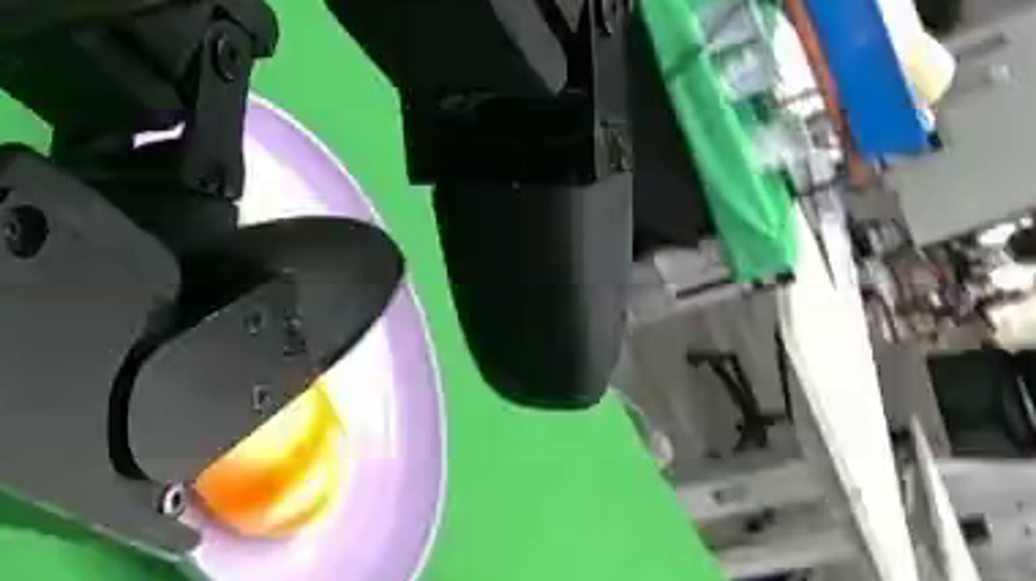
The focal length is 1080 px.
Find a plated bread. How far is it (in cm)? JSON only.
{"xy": [268, 462], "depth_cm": 33.2}
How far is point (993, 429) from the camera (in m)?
3.166
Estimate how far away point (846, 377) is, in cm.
135.6
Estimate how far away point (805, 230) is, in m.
1.278
